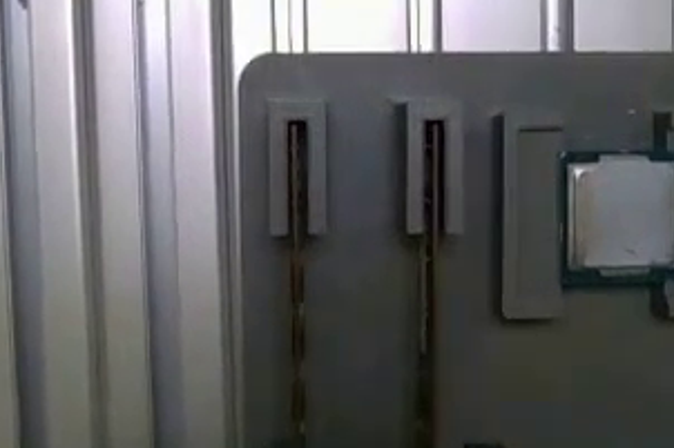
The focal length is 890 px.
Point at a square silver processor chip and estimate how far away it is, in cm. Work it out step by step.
Position in the image: (626, 197)
Opposite edges: (624, 154), (624, 275)
Apparent span = 275 - 154 = 121 px
Physical span ≈ 3.3 cm
Distance = focal length · physical span / apparent span = 890 · 3.3 / 121 = 24.3 cm
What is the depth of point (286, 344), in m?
0.251
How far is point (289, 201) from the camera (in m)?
0.235
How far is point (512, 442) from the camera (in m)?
0.257
